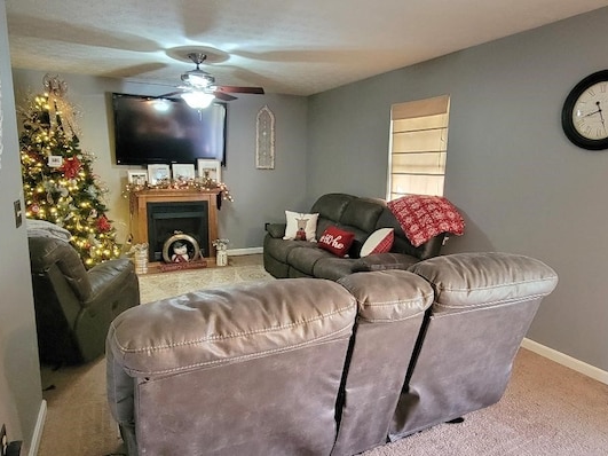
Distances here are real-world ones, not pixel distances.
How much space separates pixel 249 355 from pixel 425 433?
4.39 ft

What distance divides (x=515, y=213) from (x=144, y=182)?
14.4 ft

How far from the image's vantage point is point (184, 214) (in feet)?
17.9

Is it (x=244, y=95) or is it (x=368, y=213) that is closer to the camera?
(x=368, y=213)

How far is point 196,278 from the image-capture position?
4888 mm

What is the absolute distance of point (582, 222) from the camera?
9.17 feet

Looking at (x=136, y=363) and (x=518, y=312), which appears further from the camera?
(x=518, y=312)

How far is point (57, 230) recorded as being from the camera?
2934 mm

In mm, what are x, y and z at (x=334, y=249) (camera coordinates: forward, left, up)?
(4223, -327, -226)

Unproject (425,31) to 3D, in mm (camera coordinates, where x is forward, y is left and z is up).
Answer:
(3084, -940, 1521)

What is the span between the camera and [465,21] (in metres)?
2.85

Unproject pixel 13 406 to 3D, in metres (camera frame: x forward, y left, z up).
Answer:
(1.63, 1.19, -0.73)

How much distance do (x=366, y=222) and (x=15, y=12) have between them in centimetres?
346

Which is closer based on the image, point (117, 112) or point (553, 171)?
point (553, 171)

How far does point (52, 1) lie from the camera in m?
2.55

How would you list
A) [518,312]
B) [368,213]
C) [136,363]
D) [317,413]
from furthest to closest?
[368,213] → [518,312] → [317,413] → [136,363]

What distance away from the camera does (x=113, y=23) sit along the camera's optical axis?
2.94m

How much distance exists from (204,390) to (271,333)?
0.92ft

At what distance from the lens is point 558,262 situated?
2960 millimetres

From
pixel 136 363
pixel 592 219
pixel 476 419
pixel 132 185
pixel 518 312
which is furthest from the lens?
pixel 132 185

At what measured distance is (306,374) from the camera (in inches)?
54.7

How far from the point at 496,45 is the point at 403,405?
297 cm

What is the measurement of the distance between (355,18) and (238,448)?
108 inches
